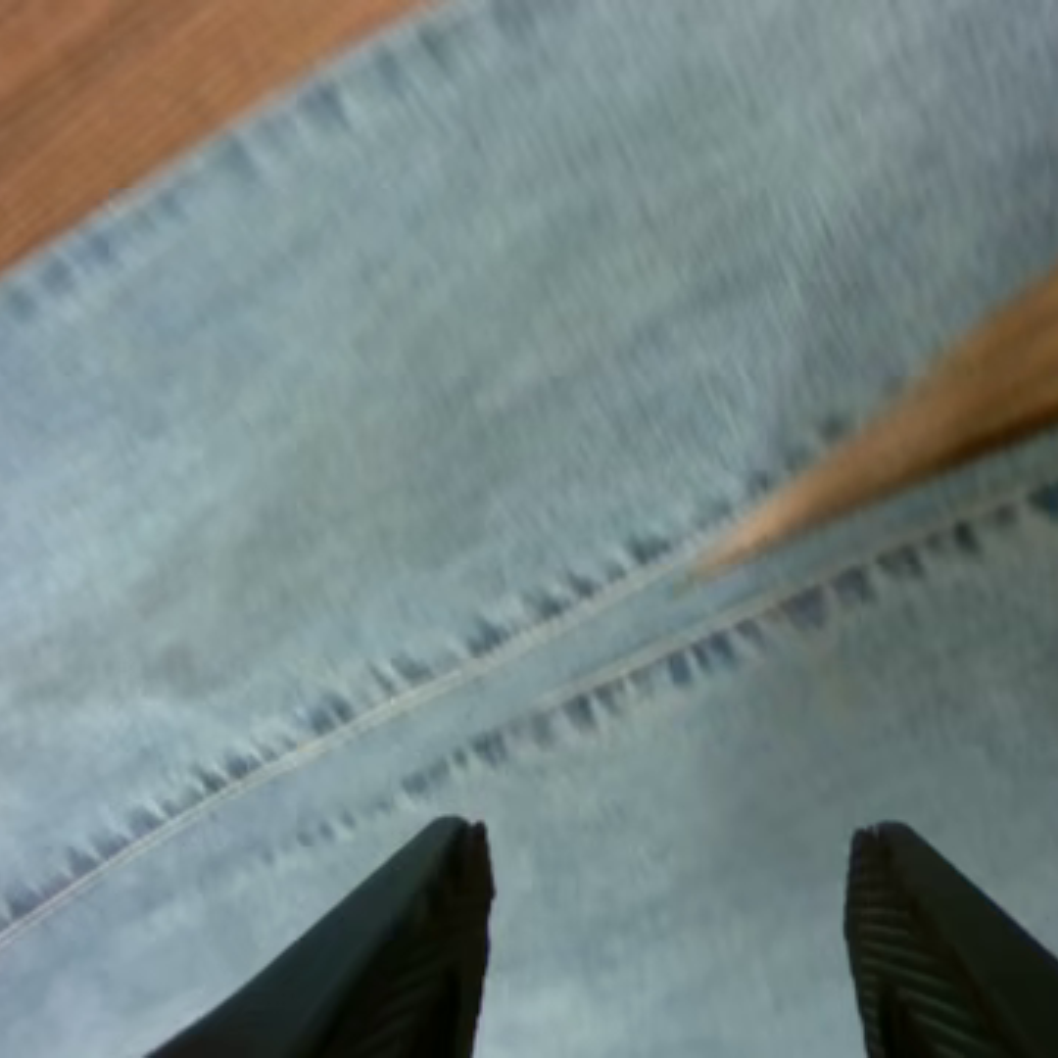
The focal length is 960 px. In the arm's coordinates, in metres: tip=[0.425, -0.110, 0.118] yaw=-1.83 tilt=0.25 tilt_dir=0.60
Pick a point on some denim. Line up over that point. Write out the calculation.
Denim: at (218, 592)
Where the gripper would land: (771, 535)
Offset right in the picture ≈ -0.144 m
Offset up in the picture ≈ -0.026 m
Picture right, in the arm's axes = (cos(yaw), sin(yaw)) = (cos(-1.83), sin(-1.83)) = (-0.256, -0.967)
Picture up, in the arm's axes = (-sin(yaw), cos(yaw)) = (0.967, -0.256)
Move = offset right * picture right + offset up * picture up = -0.144 * (-0.256, -0.967) + (-0.026) * (0.967, -0.256) = (0.012, 0.146) m
New position = tip + move = (0.425, -0.110) + (0.012, 0.146) = (0.437, 0.036) m
Distance to move = sqrt(0.012^2 + 0.146^2) = 0.146 m
Already lined up (within 0.02 m)? 0.146 >= 0.02, so no
